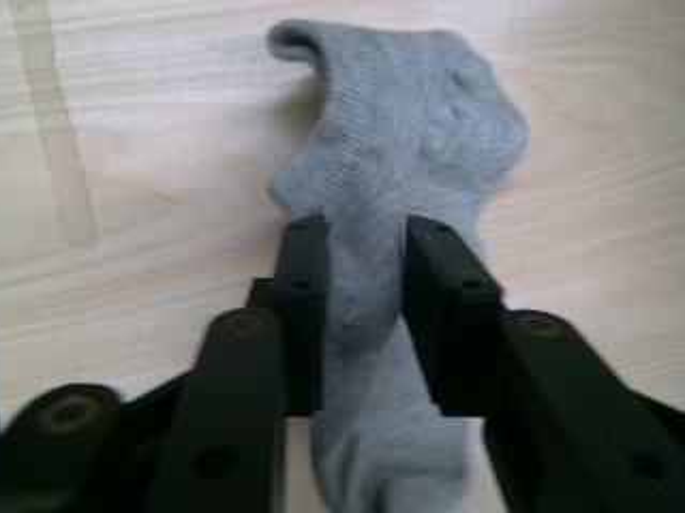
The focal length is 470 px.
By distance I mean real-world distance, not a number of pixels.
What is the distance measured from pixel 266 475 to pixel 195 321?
97 mm

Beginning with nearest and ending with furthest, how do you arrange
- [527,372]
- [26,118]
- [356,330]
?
[527,372] < [356,330] < [26,118]

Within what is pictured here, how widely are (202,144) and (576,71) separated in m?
0.124

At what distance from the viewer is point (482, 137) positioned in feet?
0.404

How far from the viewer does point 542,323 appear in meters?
0.077

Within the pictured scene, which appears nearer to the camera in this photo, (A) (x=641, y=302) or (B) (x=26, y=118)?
(B) (x=26, y=118)

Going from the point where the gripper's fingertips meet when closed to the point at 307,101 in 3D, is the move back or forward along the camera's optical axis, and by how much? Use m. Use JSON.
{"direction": "forward", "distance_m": 0.030}

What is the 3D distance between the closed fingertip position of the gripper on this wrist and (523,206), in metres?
0.068

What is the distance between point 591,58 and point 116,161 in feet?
0.509

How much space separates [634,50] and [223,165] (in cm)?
14.2

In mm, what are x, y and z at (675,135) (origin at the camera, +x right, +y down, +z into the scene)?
(113, -41, 159)

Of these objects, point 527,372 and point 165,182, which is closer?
point 527,372

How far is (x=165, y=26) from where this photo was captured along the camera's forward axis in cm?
13.6

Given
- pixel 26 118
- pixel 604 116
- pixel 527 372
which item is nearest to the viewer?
pixel 527 372

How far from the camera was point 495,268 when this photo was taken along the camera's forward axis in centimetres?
15.1

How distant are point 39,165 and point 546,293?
16.1 cm

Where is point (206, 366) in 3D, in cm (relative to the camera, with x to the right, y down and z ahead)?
(-1.9, 1.5, 6.5)

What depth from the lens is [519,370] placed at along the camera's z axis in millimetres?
68

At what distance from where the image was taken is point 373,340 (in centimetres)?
10.4

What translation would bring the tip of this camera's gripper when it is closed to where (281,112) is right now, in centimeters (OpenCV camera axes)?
(-2.6, -4.6, 2.9)

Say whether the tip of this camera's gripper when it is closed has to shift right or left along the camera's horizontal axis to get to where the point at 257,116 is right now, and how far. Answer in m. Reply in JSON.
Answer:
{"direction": "left", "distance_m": 0.033}

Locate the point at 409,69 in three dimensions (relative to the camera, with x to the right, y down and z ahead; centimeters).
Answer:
(1.6, -4.5, 11.1)

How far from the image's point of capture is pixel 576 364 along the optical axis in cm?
6.7

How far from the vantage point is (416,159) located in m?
0.117

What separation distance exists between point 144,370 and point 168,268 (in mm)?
31

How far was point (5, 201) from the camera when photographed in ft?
0.428
